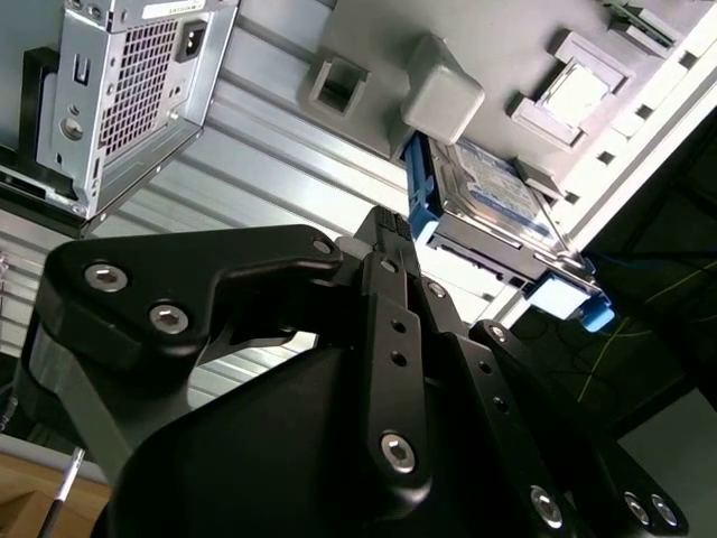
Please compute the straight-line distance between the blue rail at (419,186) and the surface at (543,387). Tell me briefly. Around 158 mm.
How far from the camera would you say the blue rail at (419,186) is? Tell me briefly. Approximately 245 mm.
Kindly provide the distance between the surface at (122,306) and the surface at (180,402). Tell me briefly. Just about 18 mm.
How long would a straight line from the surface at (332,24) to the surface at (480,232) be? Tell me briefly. 190 mm or so.
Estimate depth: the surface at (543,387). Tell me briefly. Around 106 mm.
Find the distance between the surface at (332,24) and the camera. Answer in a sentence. I'd say 304 mm.
